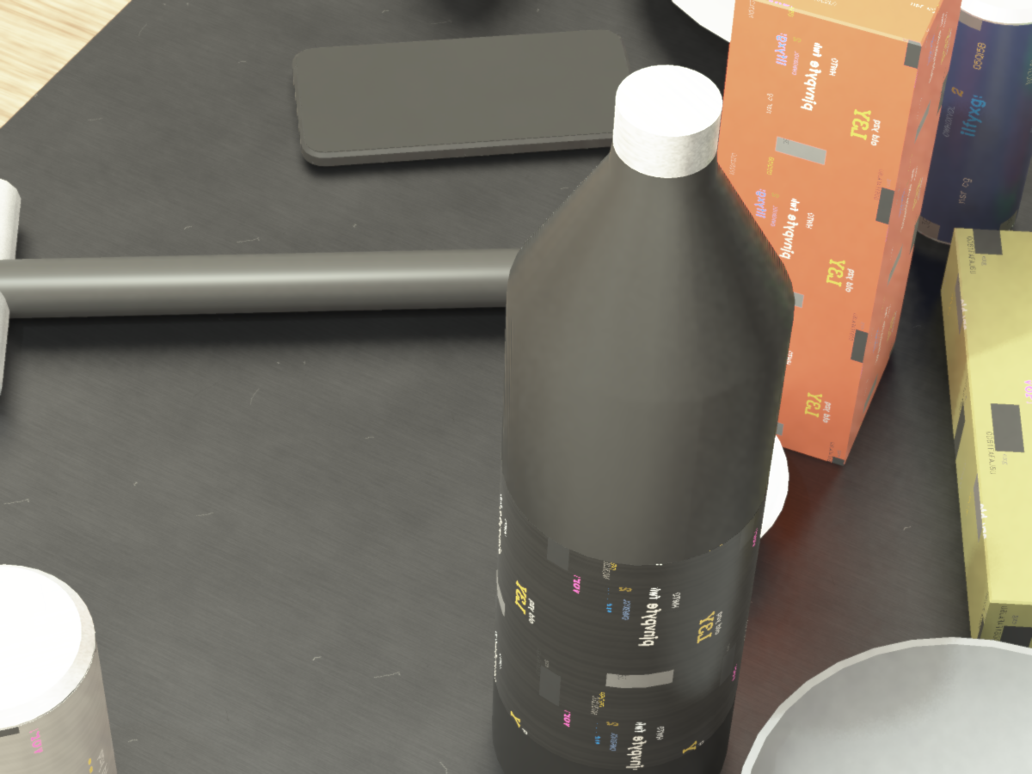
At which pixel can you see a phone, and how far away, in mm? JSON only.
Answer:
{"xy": [458, 96], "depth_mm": 1183}

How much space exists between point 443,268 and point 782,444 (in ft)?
0.526

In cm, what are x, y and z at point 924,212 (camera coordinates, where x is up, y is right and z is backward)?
(7.6, 17.8, -112.8)

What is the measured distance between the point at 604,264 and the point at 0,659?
0.239 meters

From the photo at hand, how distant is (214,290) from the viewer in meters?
1.080

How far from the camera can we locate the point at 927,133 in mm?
978

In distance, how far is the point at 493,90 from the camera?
118.7 cm

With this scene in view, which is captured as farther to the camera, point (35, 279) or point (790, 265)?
point (35, 279)

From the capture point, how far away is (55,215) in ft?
3.727

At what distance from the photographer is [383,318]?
3.607ft

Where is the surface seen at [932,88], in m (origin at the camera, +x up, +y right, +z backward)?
(0.110, 0.153, -0.950)

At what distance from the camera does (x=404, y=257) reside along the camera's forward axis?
108.8 cm

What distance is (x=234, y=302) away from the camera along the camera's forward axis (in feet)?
3.553

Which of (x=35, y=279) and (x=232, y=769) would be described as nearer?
(x=232, y=769)

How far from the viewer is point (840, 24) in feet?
2.927

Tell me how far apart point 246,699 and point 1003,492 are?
0.980 ft

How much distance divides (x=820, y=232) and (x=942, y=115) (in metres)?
0.150

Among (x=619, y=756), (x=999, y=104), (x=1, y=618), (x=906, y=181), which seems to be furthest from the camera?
(x=999, y=104)
